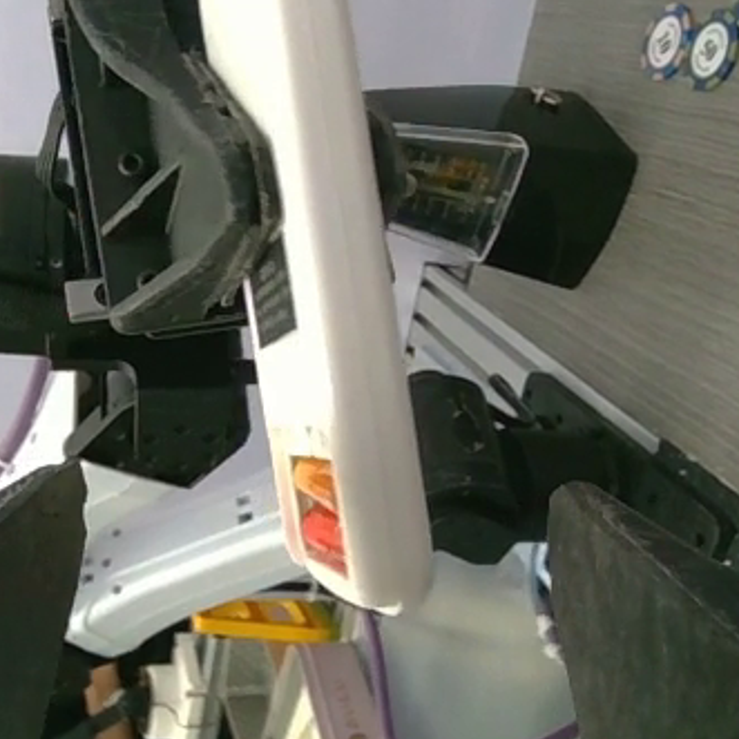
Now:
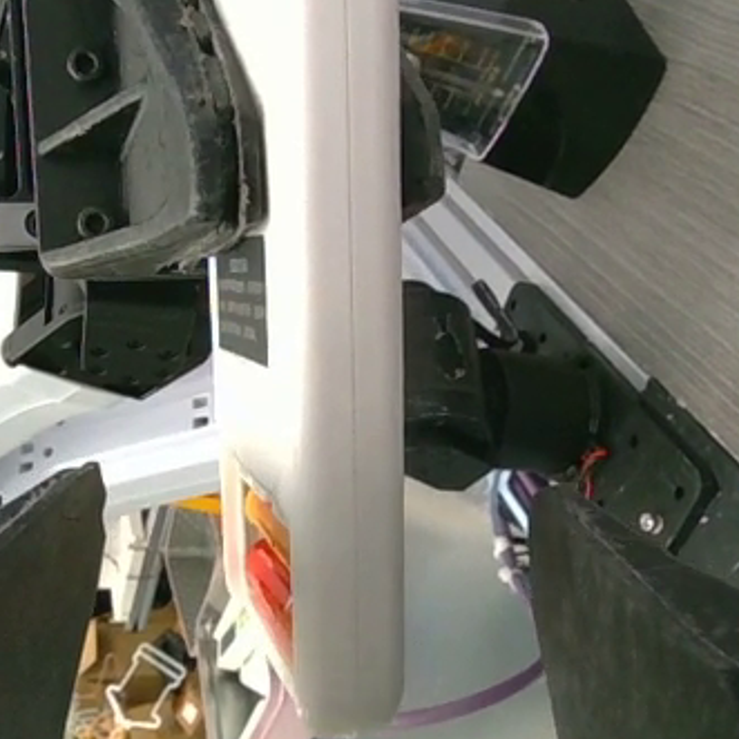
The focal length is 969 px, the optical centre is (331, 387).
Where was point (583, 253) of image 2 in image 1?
[587, 337]
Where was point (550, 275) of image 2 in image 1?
[560, 362]
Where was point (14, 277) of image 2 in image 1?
[73, 381]
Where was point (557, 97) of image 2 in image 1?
[551, 204]
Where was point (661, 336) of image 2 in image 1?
[665, 399]
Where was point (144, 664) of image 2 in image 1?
out of view
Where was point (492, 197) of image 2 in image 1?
[500, 300]
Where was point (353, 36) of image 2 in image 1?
[316, 78]
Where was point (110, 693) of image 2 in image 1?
out of view
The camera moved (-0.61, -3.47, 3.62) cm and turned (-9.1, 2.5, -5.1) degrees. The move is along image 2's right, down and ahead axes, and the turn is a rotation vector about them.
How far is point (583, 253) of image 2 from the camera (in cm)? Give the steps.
In image 1: (587, 337)
Lens distortion: small
Corrected for the turn = (587, 337) rotated by (9.1, -2.5, 5.1) degrees = (557, 203)
Shift in y = 203 - 253 = -50 px
Pixels from centre = 203 - 387 = -184 px
Depth = (focal length * move down - pixels from centre * move ahead) / shift = (969 * (-3.47) - (-184) * 3.62) / (-50) = (-3362.43 - (-666.08)) / (-50) = -2696.35 / (-50) = 53.9 cm
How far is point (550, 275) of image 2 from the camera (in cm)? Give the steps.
In image 1: (560, 362)
Lens distortion: small
Corrected for the turn = (560, 362) rotated by (9.1, -2.5, 5.1) degrees = (527, 226)
Shift in y = 226 - 275 = -49 px
Pixels from centre = 226 - 387 = -161 px
Depth = (focal length * move down - pixels from centre * move ahead) / shift = (969 * (-3.47) - (-161) * 3.62) / (-49) = (-3362.43 - (-582.82)) / (-49) = -2779.61 / (-49) = 56.7 cm
